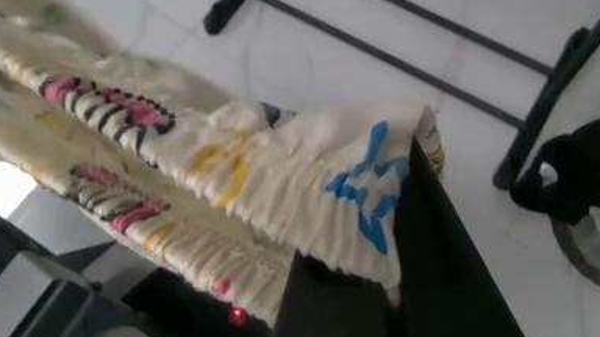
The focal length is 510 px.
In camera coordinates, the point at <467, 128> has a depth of 102.0 cm.
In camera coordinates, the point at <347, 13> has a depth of 113.1 cm.
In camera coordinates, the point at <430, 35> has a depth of 109.4 cm.
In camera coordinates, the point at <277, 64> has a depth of 110.8 cm.
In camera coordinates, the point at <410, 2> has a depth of 111.7 cm.
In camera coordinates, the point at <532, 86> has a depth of 103.4 cm.
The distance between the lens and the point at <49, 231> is 103.8 cm.
